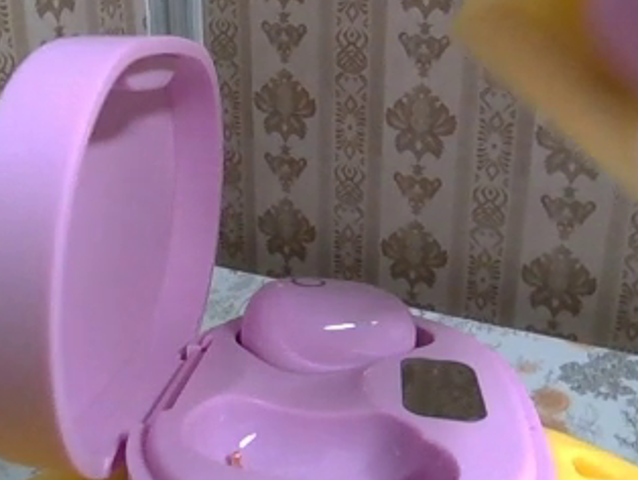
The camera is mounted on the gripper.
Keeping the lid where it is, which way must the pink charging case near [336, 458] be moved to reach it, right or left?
left
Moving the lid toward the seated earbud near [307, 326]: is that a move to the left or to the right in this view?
right
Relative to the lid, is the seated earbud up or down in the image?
down
